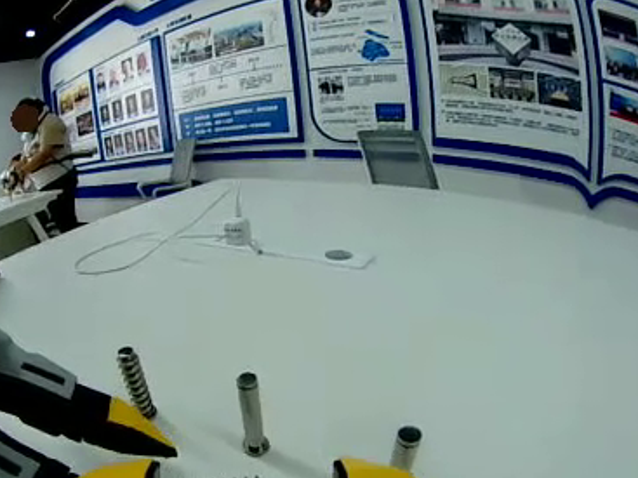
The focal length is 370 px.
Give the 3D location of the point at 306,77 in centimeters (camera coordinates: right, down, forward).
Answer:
(-3.9, -105.1, 221.8)

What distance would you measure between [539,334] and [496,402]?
0.412ft

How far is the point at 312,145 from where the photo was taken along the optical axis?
2.384m

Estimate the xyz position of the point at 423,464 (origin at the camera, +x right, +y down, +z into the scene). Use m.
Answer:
(0.069, 0.131, 0.184)

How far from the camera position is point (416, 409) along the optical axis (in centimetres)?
23.2

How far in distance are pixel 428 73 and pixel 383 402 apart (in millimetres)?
2064

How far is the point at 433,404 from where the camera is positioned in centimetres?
23.6

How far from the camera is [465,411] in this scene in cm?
22.7

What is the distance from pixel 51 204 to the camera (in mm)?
2049

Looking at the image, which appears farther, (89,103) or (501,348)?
(89,103)

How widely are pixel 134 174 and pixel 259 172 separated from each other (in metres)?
1.483

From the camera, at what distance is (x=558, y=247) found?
0.563 metres

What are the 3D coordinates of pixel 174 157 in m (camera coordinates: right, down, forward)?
(-1.123, -0.684, 2.724)

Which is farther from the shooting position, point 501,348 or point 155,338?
point 155,338

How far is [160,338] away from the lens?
32.0 cm

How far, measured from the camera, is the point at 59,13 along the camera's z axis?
277.7cm

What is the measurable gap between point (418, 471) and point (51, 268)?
64.1 cm

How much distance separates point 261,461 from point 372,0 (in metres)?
2.331

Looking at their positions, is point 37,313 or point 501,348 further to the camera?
point 37,313

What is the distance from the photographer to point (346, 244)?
56.9cm

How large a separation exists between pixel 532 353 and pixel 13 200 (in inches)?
108.21

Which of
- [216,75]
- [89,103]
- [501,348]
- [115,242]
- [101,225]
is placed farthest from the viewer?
[89,103]

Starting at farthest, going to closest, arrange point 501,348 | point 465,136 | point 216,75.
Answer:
point 216,75, point 465,136, point 501,348
